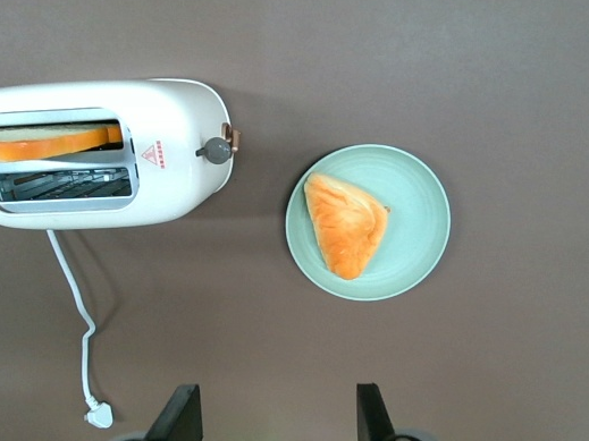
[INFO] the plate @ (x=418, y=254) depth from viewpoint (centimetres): 55.0
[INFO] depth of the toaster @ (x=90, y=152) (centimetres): 40.0
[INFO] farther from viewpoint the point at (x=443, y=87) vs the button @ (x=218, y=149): point at (x=443, y=87)
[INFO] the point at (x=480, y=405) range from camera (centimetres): 61.3
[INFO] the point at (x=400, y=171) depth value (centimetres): 52.5
